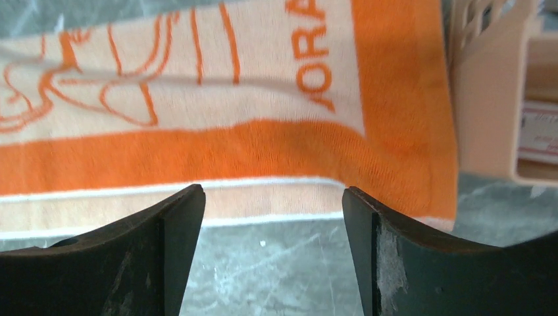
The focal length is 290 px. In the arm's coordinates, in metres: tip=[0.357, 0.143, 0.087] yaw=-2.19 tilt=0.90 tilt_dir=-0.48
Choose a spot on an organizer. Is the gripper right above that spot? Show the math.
Organizer: at (503, 56)
Where the gripper would land: (293, 183)
Gap right in the image ≈ 0.110 m
Gap up in the image ≈ 0.065 m
Image right, in the arm's axes = (cos(yaw), sin(yaw)) = (cos(-2.19), sin(-2.19)) = (-0.580, -0.814)
Image up, in the arm's axes = (-sin(yaw), cos(yaw)) = (0.814, -0.580)
Move = gap right × image right + gap up × image up = 0.110 × (-0.580, -0.814) + 0.065 × (0.814, -0.580) = (-0.011, -0.127) m
Target = tip + move = (0.357, 0.143) + (-0.011, -0.127) = (0.346, 0.016) m
Length of the move = √((-0.011)² + (-0.127)²) = 0.127 m
Lined up (within 0.02 m)? 0.127 ≥ 0.02, so no
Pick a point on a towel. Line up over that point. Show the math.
Towel: at (272, 100)
Where the gripper would land: (293, 183)
Gap right in the image ≈ -0.012 m
Gap up in the image ≈ 0.059 m
Image right, in the arm's axes = (cos(yaw), sin(yaw)) = (cos(-2.19), sin(-2.19)) = (-0.580, -0.814)
Image up, in the arm's axes = (-sin(yaw), cos(yaw)) = (0.814, -0.580)
Move = gap right × image right + gap up × image up = -0.012 × (-0.580, -0.814) + 0.059 × (0.814, -0.580) = (0.055, -0.024) m
Target = tip + move = (0.357, 0.143) + (0.055, -0.024) = (0.412, 0.119) m
Length of the move = √(0.055² + (-0.024)²) = 0.060 m
Lined up before the move (within 0.02 m)? 0.060 ≥ 0.02, so no
